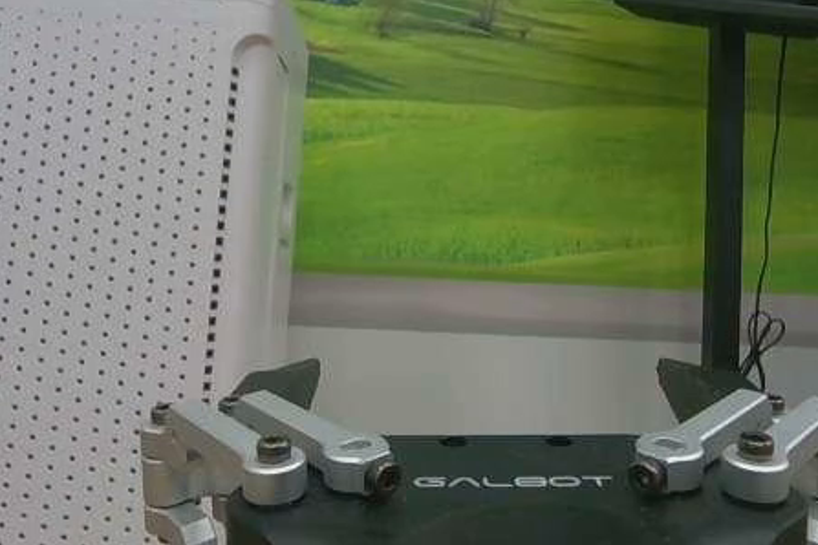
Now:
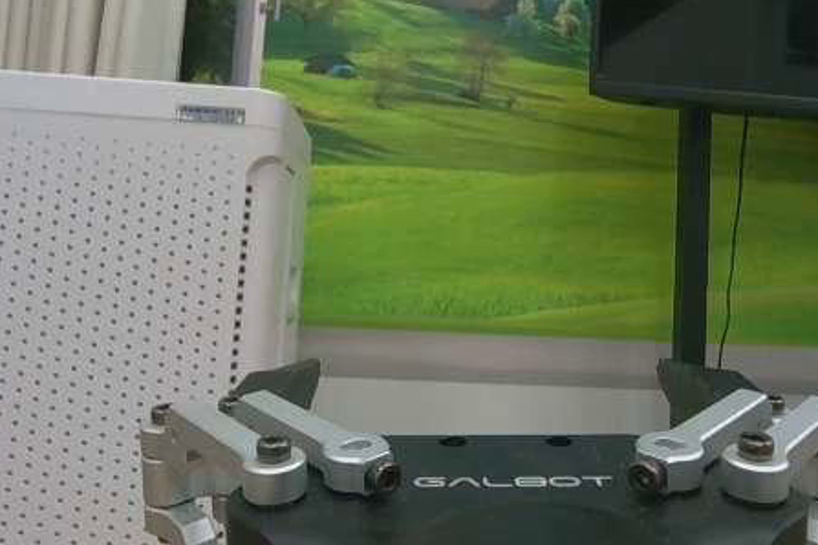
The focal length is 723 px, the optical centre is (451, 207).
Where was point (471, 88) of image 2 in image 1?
[481, 17]
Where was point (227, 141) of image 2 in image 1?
[210, 16]
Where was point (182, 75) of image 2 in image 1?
hidden
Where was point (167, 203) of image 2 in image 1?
[139, 86]
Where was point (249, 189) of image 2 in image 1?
[235, 71]
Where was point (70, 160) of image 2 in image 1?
[27, 35]
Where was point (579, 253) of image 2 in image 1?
[599, 194]
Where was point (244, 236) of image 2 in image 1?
[229, 125]
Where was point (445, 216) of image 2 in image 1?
[454, 154]
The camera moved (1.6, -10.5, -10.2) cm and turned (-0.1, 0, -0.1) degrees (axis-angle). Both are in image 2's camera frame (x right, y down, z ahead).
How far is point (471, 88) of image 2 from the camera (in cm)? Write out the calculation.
Same point in image 1: (481, 17)
Lens distortion: small
Corrected for the turn = (481, 17) rotated by (0.1, 0, 0.1) degrees = (481, 16)
Parallax in y = 16 - 88 = -72 px
Pixels from centre = 16 - 207 = -191 px
Depth = (focal length · move down - pixels from centre · move ahead) / parallax = (723 · (-10.5) - (-191) · (-10.2)) / (-72) = (-7591.5 - 1948.2) / (-72) = -9539.7 / (-72) = 132.5 cm
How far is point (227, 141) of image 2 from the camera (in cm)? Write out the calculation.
Same point in image 1: (210, 16)
Lens distortion: small
Corrected for the turn = (210, 16) rotated by (0.1, 0, 0.1) degrees = (210, 14)
Parallax in y = 14 - 141 = -127 px
Pixels from centre = 14 - 207 = -193 px
Depth = (focal length · move down - pixels from centre · move ahead) / parallax = (723 · (-10.5) - (-193) · (-10.2)) / (-127) = (-7591.5 - 1968.6) / (-127) = -9560.1 / (-127) = 75.3 cm
